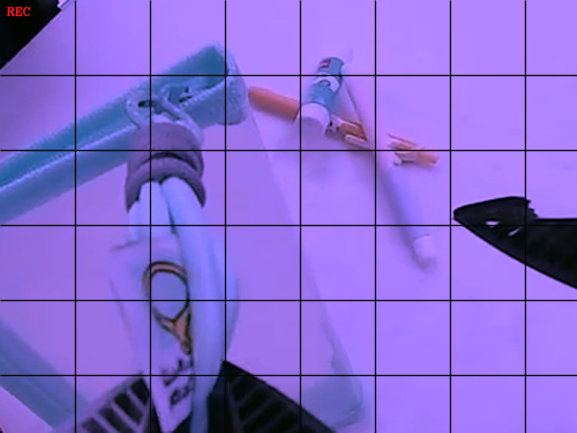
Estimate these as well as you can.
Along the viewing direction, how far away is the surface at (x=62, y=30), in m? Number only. 0.557
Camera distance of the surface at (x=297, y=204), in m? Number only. 0.428
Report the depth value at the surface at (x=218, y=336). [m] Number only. 0.122
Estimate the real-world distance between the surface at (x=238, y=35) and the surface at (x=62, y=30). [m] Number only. 0.162
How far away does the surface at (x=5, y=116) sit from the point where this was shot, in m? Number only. 0.523
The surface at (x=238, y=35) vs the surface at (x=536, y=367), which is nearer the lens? surface at (x=536, y=367)
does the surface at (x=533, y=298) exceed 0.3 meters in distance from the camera Yes
